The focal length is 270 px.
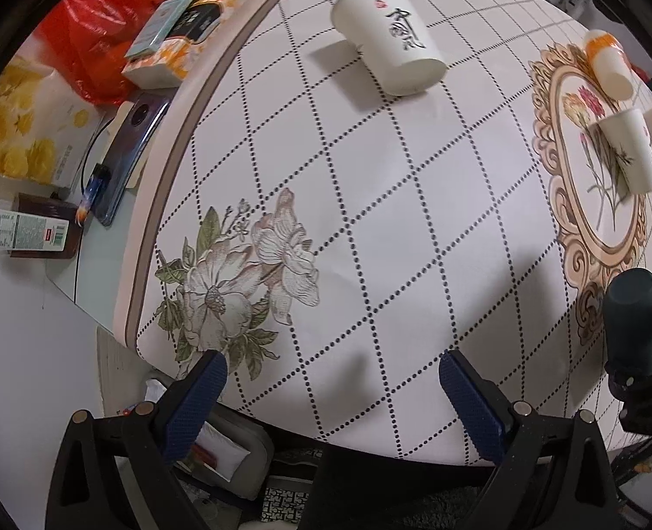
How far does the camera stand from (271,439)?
20.75 inches

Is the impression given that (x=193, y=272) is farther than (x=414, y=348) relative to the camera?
Yes

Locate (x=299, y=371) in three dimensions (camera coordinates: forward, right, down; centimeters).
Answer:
(18.3, -1.9, 7.8)

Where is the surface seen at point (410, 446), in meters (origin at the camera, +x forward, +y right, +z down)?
(0.168, 0.067, 0.143)

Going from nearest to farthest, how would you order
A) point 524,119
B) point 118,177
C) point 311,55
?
point 524,119, point 311,55, point 118,177

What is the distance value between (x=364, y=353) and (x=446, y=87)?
0.224 m

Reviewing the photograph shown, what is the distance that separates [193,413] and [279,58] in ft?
0.902

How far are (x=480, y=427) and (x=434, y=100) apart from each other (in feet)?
0.716

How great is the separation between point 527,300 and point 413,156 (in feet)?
0.456

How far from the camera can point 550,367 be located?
15.2cm

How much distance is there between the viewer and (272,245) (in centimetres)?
18.7

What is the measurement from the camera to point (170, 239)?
0.204 metres

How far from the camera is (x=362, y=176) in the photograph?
0.180 meters

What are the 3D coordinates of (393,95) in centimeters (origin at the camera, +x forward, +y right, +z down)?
(17.7, 5.3, -13.6)

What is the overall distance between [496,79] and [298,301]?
0.265 m

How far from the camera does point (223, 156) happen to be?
0.650 feet

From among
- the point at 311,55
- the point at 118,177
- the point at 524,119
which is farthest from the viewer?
the point at 118,177

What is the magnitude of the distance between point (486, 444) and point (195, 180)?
0.254 m

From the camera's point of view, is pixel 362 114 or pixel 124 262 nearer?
pixel 362 114

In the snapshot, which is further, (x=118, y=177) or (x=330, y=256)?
(x=118, y=177)

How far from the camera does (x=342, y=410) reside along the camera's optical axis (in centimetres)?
17.7

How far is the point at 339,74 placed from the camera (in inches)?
7.28

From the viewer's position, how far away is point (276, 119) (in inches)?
7.56
